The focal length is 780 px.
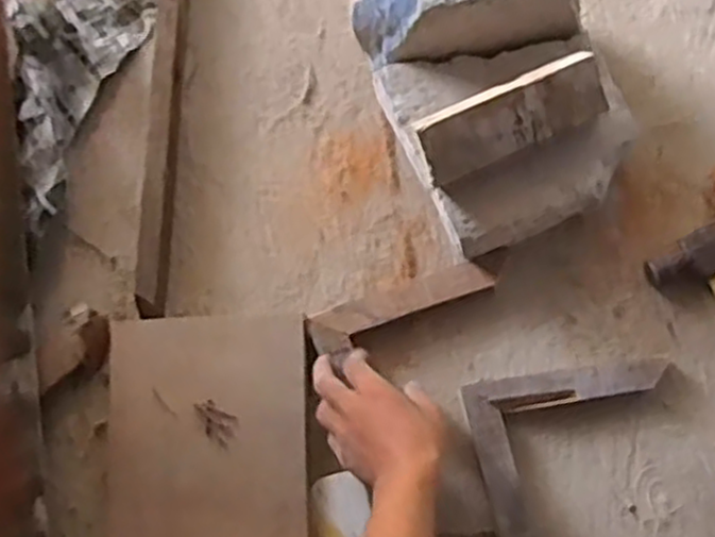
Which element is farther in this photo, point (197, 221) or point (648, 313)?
point (197, 221)

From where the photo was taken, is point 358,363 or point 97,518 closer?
point 358,363

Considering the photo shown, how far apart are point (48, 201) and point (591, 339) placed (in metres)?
0.53

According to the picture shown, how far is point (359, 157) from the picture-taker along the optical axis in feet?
2.62

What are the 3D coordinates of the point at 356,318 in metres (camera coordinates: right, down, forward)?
(0.003, 0.047, 0.720)

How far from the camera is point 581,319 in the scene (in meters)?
0.71

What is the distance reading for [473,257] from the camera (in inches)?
28.08

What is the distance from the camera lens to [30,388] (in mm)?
745

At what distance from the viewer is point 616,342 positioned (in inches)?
27.69

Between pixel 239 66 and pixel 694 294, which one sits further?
pixel 239 66

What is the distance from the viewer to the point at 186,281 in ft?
2.57

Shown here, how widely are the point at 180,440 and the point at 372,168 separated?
1.033 ft

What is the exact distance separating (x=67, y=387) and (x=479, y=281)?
0.39 metres

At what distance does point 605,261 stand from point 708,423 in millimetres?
181

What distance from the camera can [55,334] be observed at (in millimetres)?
777

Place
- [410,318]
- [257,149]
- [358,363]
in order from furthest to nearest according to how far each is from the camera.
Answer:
1. [257,149]
2. [410,318]
3. [358,363]

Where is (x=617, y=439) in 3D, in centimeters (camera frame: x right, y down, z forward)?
(23.8, 15.6, 67.2)

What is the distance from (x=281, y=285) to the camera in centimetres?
77.2

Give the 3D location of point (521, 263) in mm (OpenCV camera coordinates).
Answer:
(161, -5, 745)

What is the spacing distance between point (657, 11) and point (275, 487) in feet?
1.99

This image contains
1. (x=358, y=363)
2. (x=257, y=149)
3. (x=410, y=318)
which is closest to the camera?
(x=358, y=363)

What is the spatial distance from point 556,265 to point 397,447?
26.1cm

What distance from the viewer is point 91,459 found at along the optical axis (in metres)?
0.75
